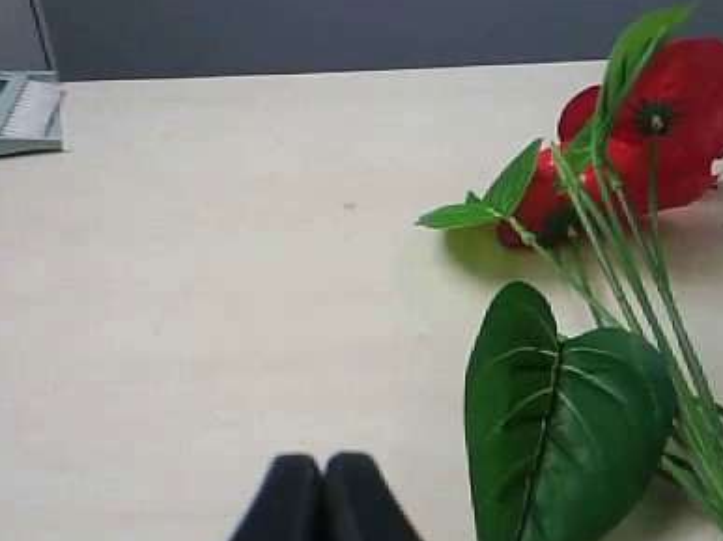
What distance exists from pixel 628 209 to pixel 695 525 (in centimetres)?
16.3

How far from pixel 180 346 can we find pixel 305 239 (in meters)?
0.101

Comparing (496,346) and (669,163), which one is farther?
(669,163)

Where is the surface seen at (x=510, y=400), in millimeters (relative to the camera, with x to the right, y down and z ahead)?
(51, 45, 320)

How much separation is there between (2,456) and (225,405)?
0.292ft

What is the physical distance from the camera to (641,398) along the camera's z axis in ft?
1.042

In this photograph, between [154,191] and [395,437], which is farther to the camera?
[154,191]

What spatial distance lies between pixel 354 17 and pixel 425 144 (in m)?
0.303

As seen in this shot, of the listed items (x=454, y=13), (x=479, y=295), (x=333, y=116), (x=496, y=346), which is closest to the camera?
(x=496, y=346)

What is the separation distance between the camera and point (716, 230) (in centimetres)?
48.1

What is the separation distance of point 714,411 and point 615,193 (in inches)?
5.38

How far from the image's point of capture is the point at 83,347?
40.9 centimetres

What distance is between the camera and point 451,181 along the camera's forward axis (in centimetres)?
52.8

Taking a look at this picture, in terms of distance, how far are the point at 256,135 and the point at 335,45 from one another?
287 millimetres

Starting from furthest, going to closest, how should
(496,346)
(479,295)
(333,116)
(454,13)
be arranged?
(454,13) → (333,116) → (479,295) → (496,346)

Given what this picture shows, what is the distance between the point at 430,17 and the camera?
0.824 meters

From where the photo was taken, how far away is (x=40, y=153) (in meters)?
0.567

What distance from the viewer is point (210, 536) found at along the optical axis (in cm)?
32.2

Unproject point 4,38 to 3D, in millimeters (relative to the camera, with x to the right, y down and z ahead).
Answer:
(-345, -225, 879)

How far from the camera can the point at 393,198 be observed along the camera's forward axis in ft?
1.691

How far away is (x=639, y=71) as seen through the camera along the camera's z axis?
0.427m

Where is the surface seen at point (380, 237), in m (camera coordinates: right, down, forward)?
(0.010, -0.017, 0.481)

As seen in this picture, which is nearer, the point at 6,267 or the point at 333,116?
the point at 6,267
